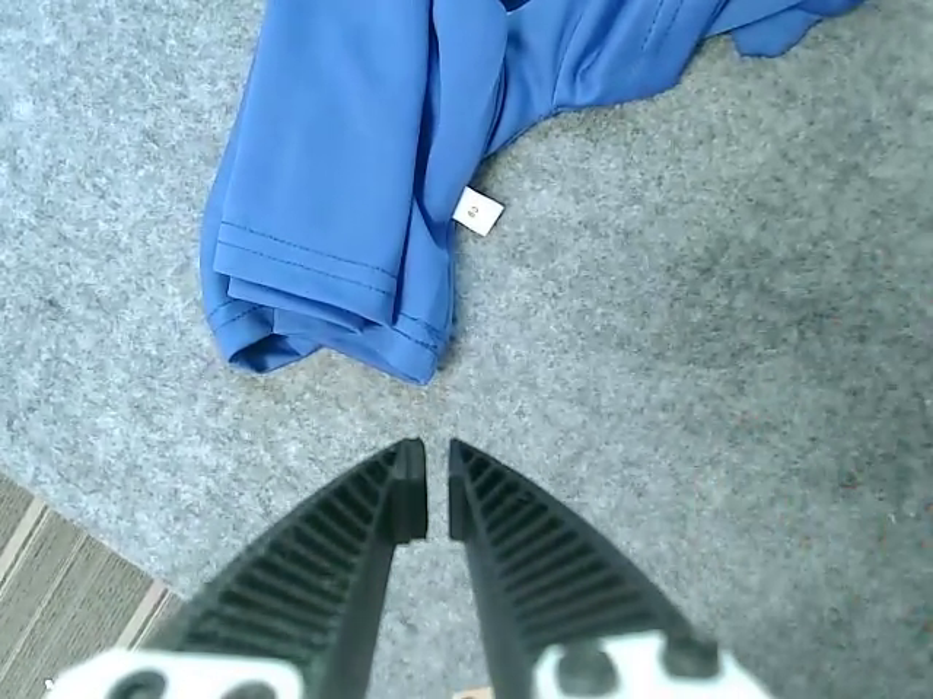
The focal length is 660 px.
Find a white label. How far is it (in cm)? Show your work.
Pixel: (477, 211)
Edge pixels: (457, 202), (496, 222)
Span in pixels = √((496 - 457)² + (222 - 202)²) = 44 px
True span ≈ 1.3 cm
Depth = focal length · true span / span in pixels = 660 · 1.3 / 44 = 19.5 cm
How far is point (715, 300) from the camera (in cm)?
21.7
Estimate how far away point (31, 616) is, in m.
0.50
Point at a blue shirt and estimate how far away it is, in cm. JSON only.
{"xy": [376, 101], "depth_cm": 19.0}
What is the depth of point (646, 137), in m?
0.21
